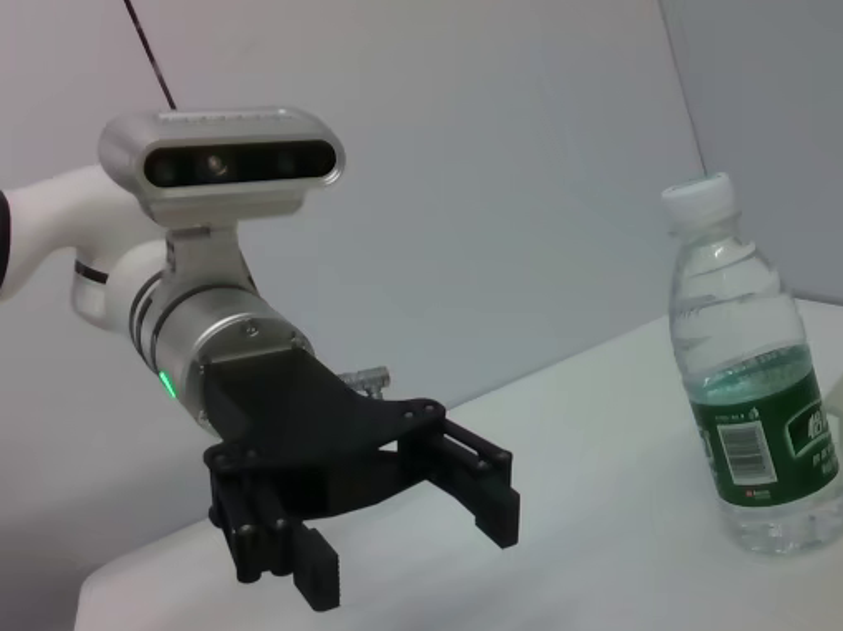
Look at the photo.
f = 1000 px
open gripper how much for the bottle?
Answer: 0.058 metres
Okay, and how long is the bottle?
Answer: 0.179 metres
